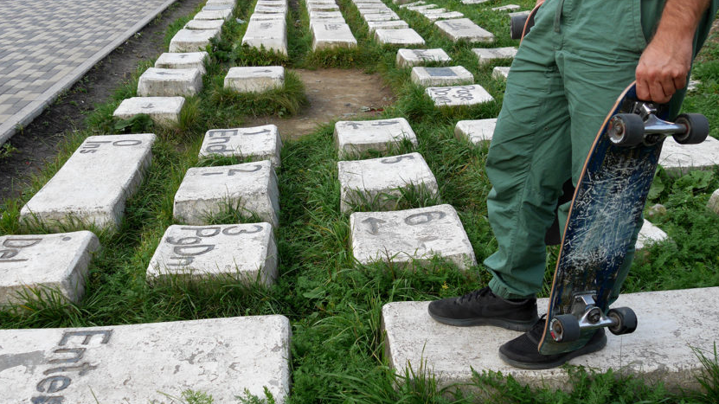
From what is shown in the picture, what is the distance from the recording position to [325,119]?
5.12 metres

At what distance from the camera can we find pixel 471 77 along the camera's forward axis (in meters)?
5.28

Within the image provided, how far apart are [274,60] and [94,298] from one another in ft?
13.9

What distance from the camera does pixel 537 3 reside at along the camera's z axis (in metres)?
2.16

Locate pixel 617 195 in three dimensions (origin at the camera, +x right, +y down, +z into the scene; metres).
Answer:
(0.73, -0.02, 1.72)

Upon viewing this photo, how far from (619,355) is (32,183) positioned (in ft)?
11.7

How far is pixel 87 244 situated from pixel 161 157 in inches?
55.0

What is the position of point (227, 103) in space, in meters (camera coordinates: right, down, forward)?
(-1.15, -0.86, 5.11)

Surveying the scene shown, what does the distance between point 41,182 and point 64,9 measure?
7.06m

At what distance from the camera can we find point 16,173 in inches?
160

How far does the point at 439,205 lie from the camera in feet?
10.3

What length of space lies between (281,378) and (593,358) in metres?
1.06

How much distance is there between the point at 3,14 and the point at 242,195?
26.7ft

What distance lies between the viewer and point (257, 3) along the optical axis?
939 centimetres

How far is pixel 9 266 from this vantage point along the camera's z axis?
2.63 metres

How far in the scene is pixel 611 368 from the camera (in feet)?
6.29

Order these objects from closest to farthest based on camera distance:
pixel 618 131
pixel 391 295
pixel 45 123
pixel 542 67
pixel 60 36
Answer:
pixel 618 131 < pixel 542 67 < pixel 391 295 < pixel 45 123 < pixel 60 36

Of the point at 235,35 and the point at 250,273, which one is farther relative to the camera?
the point at 235,35

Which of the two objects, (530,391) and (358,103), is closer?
(530,391)

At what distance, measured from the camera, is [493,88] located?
5213 millimetres

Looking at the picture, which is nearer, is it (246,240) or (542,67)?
(542,67)

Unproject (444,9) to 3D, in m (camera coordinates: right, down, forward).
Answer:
(1.25, -2.84, 8.84)

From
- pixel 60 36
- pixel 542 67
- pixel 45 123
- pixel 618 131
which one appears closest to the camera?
pixel 618 131
